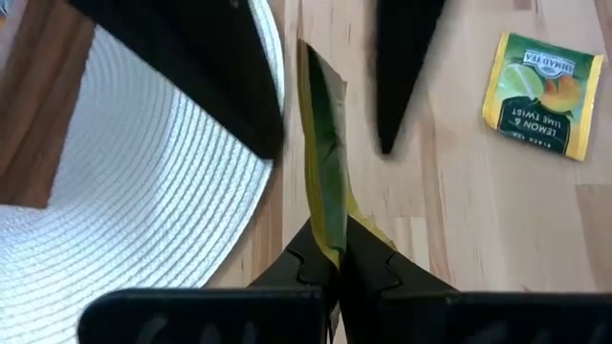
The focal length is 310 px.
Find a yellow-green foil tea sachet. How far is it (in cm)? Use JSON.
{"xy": [545, 75], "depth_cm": 20.0}
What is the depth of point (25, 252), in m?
0.188
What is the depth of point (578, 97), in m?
0.197
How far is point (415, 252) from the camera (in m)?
0.183
